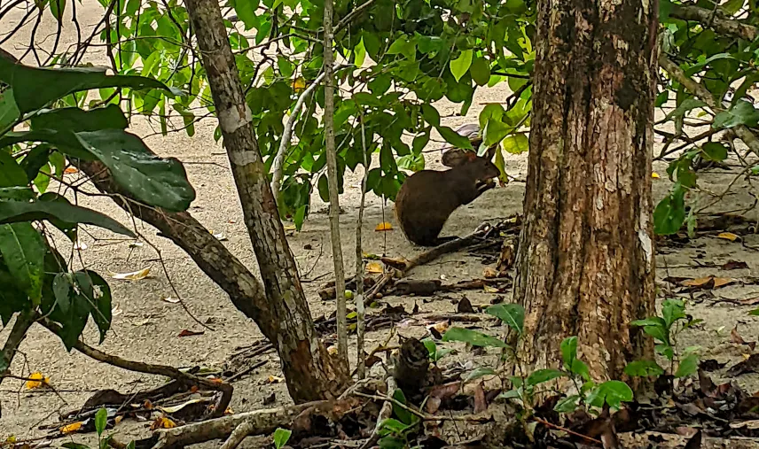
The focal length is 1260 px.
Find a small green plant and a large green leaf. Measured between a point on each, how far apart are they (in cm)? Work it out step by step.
Small green plant: pixel (543, 376), depth ≈ 268.5 cm
Large green leaf: pixel (81, 119), depth ≈ 199.7 cm
Offset in the image plane ≈ 96.3 cm
Depth offset = 268.5 − 199.7 = 68.8 cm
Total distance = √(offset in the image plane² + depth offset²) = √(96.3² + 68.8²) = 118.4 cm
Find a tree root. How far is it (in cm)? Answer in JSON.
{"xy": [152, 370], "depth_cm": 332.1}
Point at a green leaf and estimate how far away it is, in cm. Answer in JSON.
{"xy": [140, 169], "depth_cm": 205.4}
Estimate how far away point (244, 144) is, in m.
2.907
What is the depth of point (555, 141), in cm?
293.2
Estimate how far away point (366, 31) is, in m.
4.075
